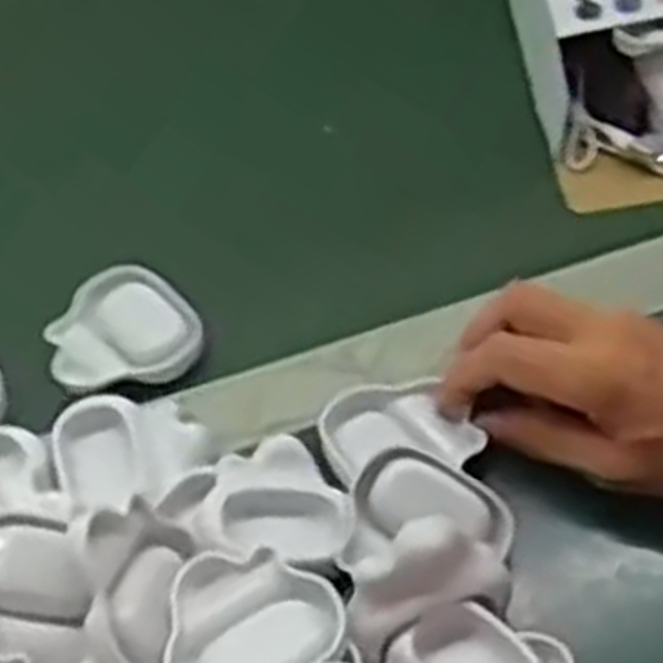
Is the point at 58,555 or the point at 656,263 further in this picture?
the point at 656,263

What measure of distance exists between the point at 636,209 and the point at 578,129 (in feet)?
0.166

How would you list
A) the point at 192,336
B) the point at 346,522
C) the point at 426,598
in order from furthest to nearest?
the point at 192,336
the point at 346,522
the point at 426,598

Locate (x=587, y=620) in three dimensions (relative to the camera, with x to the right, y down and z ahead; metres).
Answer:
(0.137, 0.155, 0.680)

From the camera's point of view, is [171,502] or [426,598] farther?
[171,502]

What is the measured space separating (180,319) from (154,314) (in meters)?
0.012

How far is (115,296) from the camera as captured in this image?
1.924ft

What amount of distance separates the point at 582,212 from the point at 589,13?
0.092m

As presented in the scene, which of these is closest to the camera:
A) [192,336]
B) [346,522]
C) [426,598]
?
[426,598]

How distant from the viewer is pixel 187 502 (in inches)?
20.27

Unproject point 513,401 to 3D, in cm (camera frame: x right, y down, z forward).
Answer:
(7.1, 2.7, 49.6)

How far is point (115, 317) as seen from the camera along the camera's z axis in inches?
23.06

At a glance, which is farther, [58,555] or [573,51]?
[573,51]

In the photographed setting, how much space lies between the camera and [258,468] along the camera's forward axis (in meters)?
0.508

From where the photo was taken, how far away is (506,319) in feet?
1.652

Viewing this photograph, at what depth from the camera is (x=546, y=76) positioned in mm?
630

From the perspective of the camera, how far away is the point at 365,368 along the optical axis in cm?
56.1

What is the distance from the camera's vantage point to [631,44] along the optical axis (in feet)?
1.941

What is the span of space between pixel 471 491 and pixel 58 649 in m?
0.161

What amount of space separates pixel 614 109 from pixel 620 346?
16.9cm

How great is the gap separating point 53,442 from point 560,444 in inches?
8.19

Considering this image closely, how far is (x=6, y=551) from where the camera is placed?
1.476 ft

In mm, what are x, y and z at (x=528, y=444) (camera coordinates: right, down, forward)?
(78, 45, 504)
